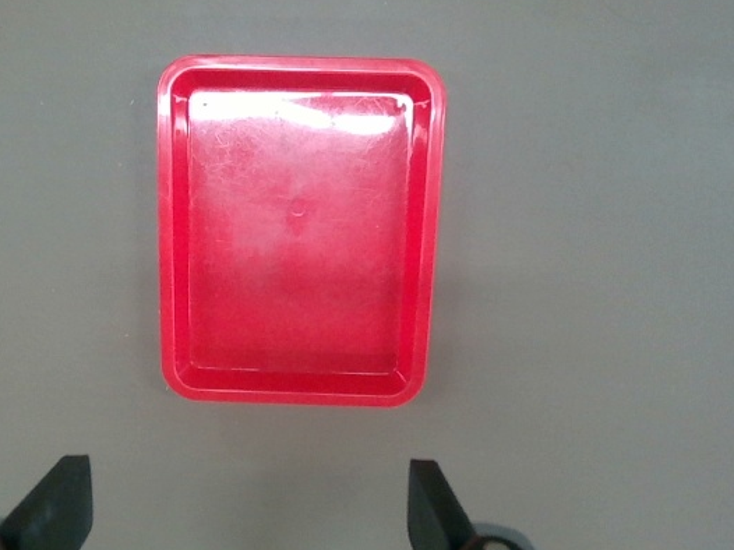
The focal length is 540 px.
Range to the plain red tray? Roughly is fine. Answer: 21 in.
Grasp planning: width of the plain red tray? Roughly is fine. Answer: 10 in.
